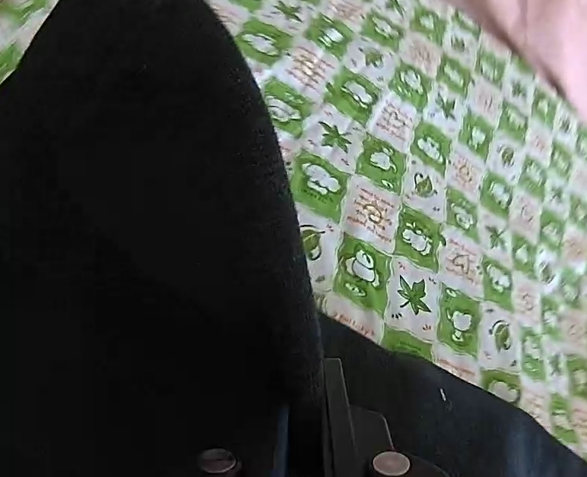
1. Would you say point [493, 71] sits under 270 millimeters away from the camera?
nope
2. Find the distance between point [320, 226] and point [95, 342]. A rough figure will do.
The distance is about 160 millimeters.
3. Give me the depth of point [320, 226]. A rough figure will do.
The depth is 281 millimeters.
